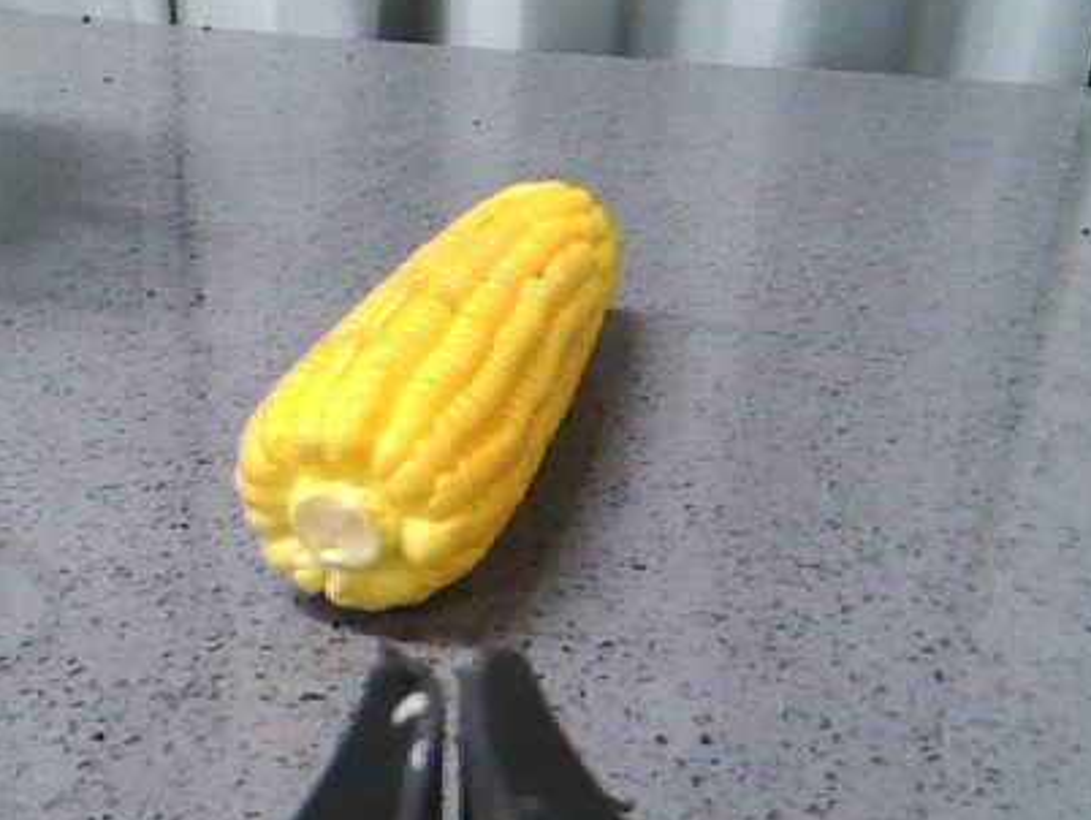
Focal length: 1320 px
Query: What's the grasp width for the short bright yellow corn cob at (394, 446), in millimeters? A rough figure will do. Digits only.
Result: 49
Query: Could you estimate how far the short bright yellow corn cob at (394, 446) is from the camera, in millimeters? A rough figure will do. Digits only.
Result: 230
